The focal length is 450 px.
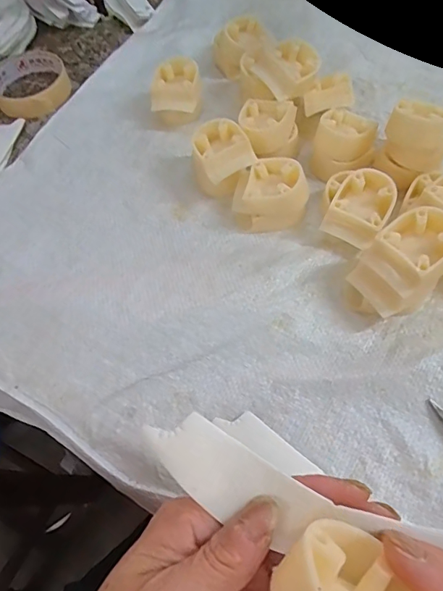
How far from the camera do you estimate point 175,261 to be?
386 millimetres

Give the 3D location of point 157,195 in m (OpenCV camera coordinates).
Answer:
(-0.061, -0.096, 0.427)

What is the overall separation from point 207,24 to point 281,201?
311mm

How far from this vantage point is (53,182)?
0.443m

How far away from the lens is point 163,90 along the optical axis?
451 millimetres

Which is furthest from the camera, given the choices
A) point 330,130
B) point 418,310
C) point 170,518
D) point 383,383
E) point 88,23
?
point 88,23

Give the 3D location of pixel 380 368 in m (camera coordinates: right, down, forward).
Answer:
(0.115, 0.053, 0.323)

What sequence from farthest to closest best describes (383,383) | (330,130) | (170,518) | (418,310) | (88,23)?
(88,23)
(330,130)
(418,310)
(383,383)
(170,518)

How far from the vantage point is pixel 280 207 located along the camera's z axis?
371mm

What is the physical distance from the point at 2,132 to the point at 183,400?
36.9 cm

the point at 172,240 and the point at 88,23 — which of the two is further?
the point at 88,23

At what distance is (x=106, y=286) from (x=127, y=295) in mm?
22

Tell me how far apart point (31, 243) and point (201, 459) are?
296 millimetres

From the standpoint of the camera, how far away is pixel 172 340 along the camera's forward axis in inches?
13.50

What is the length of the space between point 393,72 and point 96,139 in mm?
328

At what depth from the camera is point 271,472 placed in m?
0.171

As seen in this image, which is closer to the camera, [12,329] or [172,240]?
[12,329]

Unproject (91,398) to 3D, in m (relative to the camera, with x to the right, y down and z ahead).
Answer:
(-0.096, 0.076, 0.330)

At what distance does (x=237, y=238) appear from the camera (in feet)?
1.298

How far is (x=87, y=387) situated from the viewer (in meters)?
0.333

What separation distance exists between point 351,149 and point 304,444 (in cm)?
25.9

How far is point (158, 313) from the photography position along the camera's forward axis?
0.349 m
